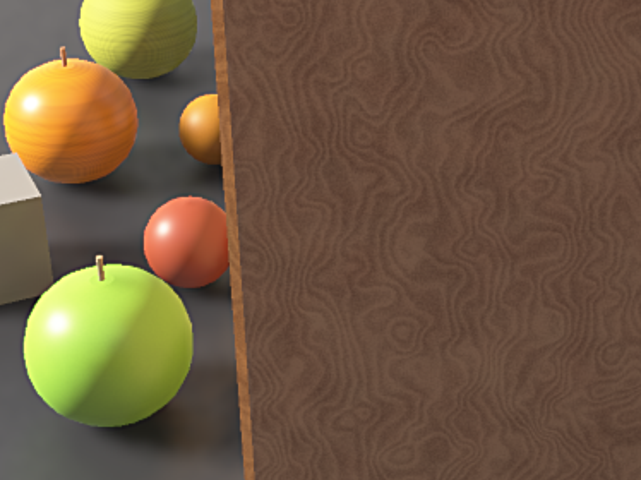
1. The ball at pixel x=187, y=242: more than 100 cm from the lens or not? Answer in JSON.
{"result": false}
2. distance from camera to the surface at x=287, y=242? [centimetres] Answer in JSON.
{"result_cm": 40.5}
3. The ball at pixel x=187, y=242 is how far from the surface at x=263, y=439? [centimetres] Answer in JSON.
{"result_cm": 18.5}
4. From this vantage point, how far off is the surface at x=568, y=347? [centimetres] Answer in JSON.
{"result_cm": 43.2}
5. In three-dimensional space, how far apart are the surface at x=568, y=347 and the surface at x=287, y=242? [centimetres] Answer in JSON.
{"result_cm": 10.1}
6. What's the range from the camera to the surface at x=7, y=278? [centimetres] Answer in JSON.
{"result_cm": 62.4}
